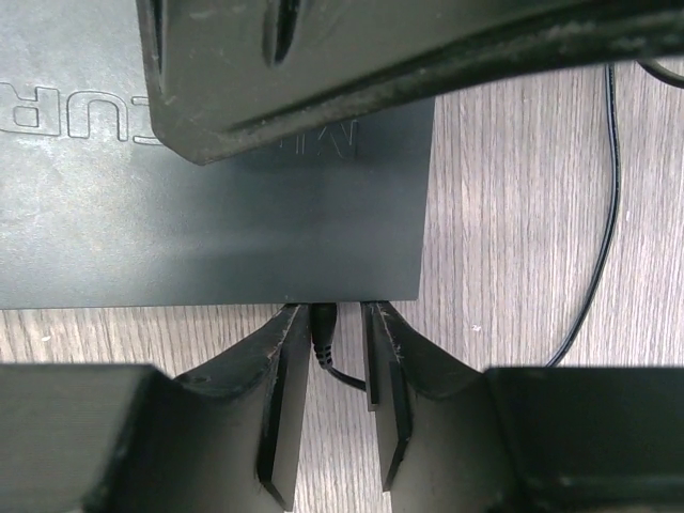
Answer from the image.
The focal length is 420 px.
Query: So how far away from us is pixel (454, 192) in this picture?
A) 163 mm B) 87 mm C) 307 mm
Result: A
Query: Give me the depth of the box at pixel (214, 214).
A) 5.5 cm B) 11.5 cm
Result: B
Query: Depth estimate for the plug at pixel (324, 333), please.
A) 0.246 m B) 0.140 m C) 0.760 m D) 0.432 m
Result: B
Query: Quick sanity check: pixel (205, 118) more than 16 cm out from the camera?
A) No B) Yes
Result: A
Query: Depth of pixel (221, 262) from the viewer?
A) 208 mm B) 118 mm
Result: B
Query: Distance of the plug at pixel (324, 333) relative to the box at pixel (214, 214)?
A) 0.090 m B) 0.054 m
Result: B
